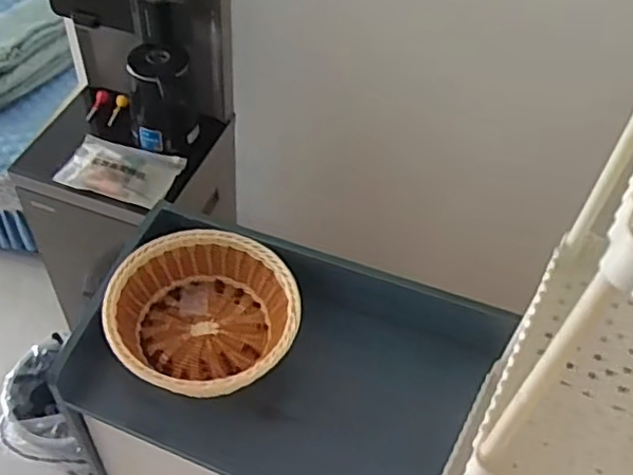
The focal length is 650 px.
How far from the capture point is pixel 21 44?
1945 millimetres

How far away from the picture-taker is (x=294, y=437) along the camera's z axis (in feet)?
2.759

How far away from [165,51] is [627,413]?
908 mm

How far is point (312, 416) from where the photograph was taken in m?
0.847

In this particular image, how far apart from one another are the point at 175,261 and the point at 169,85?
1.303 ft

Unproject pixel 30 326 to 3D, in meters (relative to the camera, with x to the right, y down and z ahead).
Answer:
(-0.862, 0.266, 1.844)

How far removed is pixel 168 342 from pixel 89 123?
2.094 feet

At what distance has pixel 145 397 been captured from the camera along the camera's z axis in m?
0.820

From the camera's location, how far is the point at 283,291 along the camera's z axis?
853mm

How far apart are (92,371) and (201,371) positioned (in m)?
0.142

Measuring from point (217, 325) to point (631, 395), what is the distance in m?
0.486

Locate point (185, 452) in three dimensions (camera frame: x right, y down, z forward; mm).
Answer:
(-170, 276, 809)

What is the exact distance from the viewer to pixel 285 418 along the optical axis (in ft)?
2.779

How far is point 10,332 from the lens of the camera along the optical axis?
1820 millimetres

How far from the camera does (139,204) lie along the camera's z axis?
43.43 inches

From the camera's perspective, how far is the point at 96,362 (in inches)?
31.78

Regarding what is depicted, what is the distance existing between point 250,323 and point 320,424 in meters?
0.162

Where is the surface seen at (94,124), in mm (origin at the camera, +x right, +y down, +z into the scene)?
(-458, -231, 1296)
